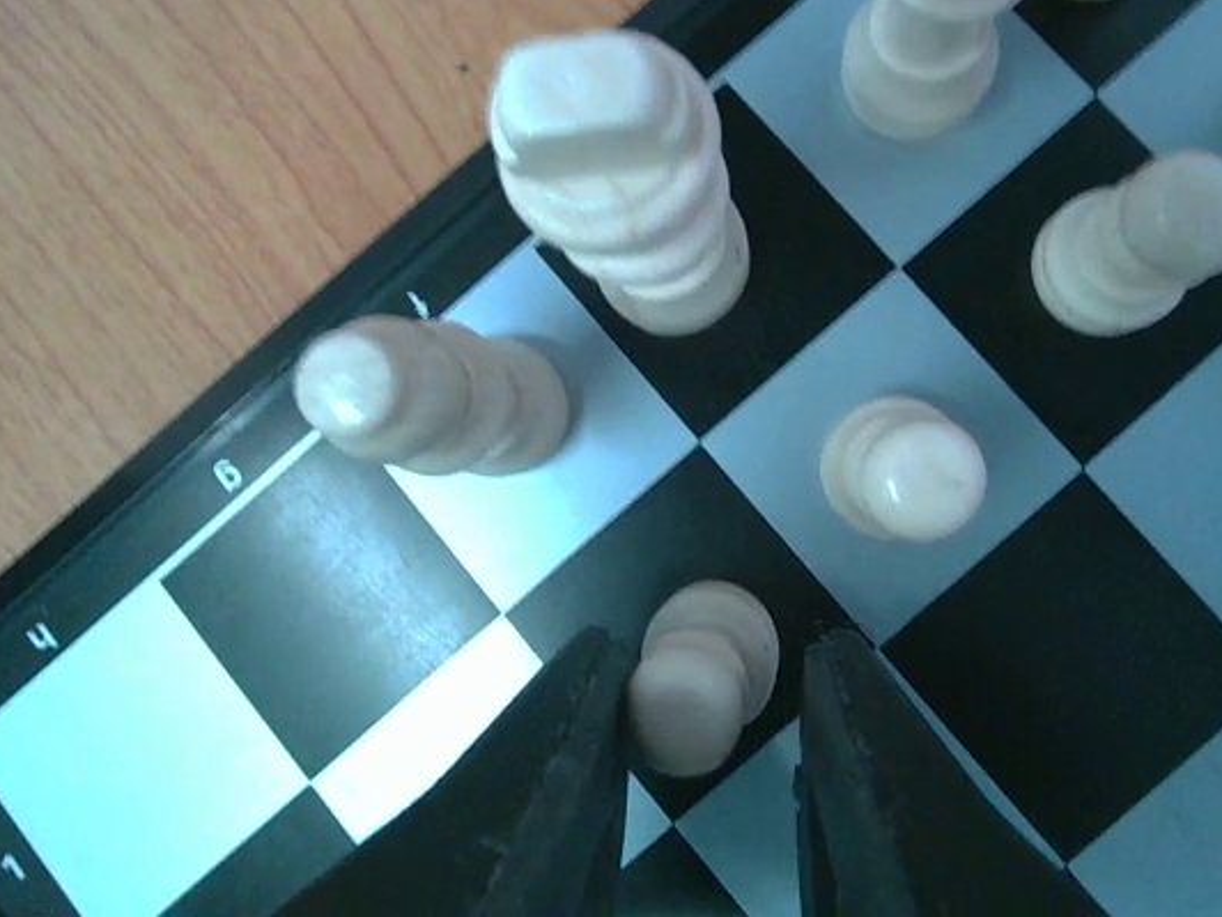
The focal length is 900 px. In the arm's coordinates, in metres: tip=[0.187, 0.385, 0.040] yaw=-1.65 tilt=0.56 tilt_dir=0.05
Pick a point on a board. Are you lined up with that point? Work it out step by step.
Board: at (1174, 646)
Going straight down, the gripper lands at: (723, 682)
Gap right in the picture ≈ 0.051 m
Gap up in the picture ≈ 0.003 m
Picture right, in the arm's axes = (cos(yaw), sin(yaw)) = (cos(-1.65), sin(-1.65)) = (-0.079, -0.997)
Picture up, in the arm's axes = (-sin(yaw), cos(yaw)) = (0.997, -0.079)
Move = gap right · picture right + gap up · picture up = 0.051 · (-0.079, -0.997) + 0.003 · (0.997, -0.079) = (-0.001, -0.051) m
Goal = tip + move = (0.187, 0.385) + (-0.001, -0.051) = (0.186, 0.334) m
Length of the move = √((-0.001)² + (-0.051)²) = 0.051 m
Lined up (within 0.02 m)? 0.051 ≥ 0.02, so no
